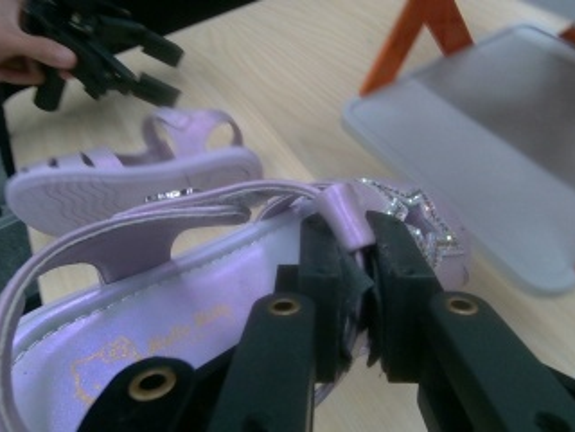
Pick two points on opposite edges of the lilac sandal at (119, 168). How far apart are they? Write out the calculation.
Physical size ~ 18.1 cm
Endpoints: (8, 200), (240, 134)
Size in the image = sqrt((240 - 8)**2 + (200 - 134)**2) = 241 px
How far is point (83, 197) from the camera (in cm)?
26.9
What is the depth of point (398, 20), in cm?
33.5
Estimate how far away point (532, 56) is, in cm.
39.8
